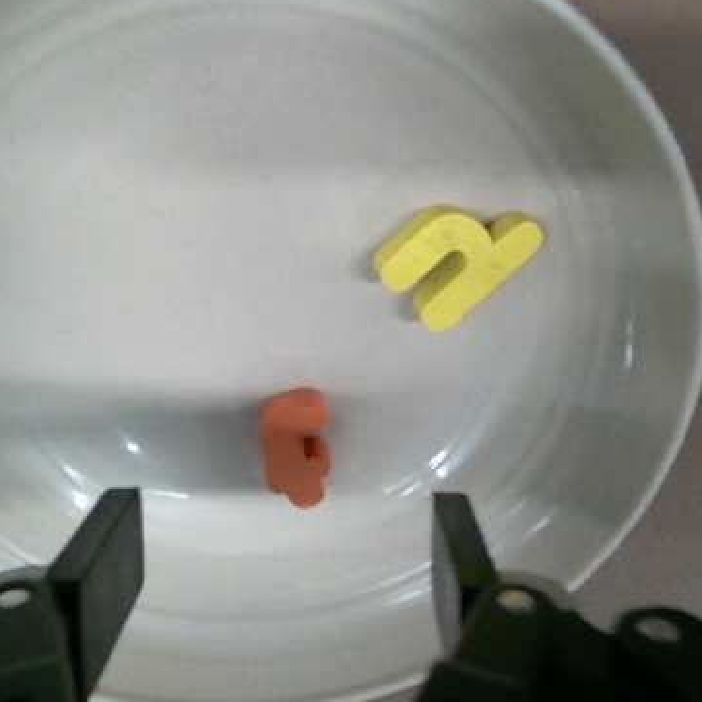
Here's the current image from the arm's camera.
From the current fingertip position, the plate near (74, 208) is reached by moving 0.05 m to the left, 0.07 m up and 0.00 m forward.
